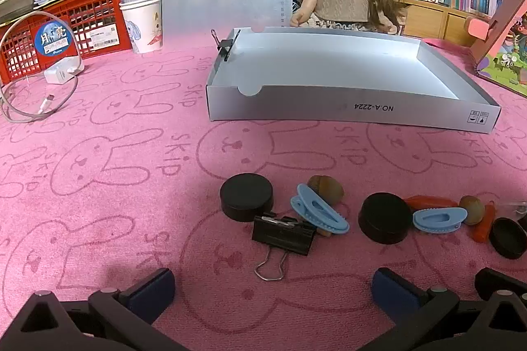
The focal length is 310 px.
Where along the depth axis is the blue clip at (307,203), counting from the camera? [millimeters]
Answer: The blue clip at (307,203) sits about 180 millimeters away.
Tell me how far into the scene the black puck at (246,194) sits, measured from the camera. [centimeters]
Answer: It's about 19.1 centimeters away.
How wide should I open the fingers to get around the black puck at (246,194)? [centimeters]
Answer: It's about 3.2 centimeters across.
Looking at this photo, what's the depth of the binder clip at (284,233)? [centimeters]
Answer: It's roughly 16.8 centimeters from the lens.
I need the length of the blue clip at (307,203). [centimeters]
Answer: It's about 3.4 centimeters long.
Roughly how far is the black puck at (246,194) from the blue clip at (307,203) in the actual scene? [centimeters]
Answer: The distance is about 3.9 centimeters.
